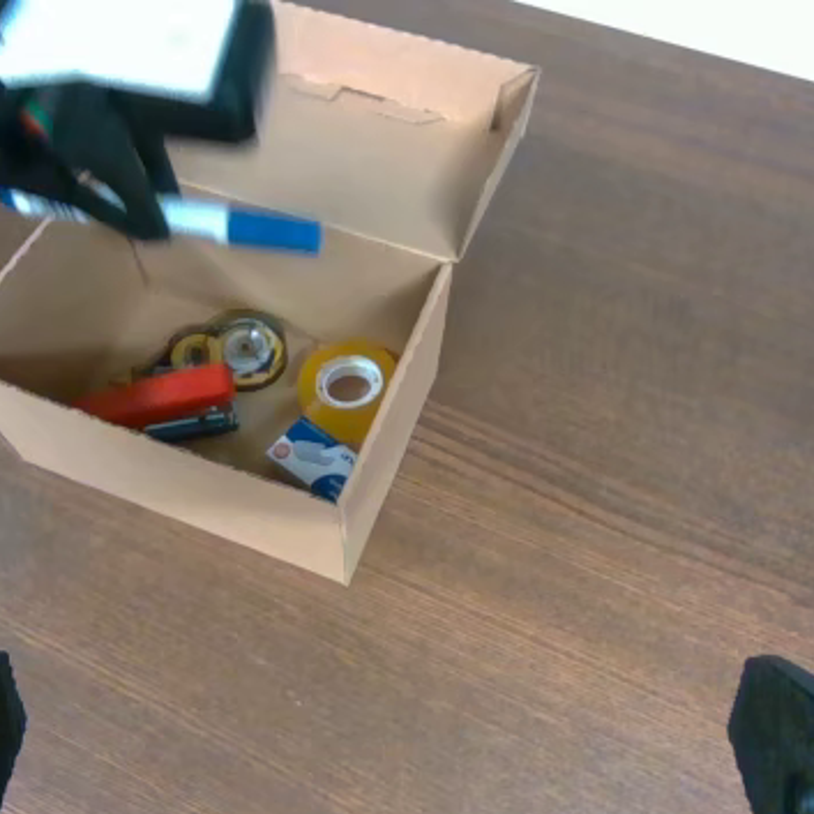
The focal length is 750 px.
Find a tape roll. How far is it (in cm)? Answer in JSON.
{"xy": [347, 377], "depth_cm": 41.9}
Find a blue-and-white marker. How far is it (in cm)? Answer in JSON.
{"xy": [224, 222], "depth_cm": 31.2}
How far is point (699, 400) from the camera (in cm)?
43.0
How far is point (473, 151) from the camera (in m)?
0.42
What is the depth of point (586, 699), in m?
0.35
